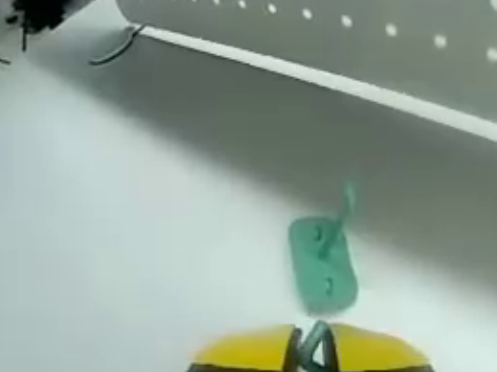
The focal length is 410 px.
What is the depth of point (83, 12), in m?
0.474
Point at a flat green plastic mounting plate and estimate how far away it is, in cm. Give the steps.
Pixel: (323, 261)
Edge pixels: (290, 253), (350, 250)
Size in the image = sqrt((350 - 290)^2 + (253 - 250)^2) = 60 px
Physical size ≈ 2.5 cm
Depth = focal length * physical size / size in the image = 410 * 2.5 / 60 = 17.1 cm
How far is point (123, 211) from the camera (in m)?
0.209
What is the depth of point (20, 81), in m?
0.376
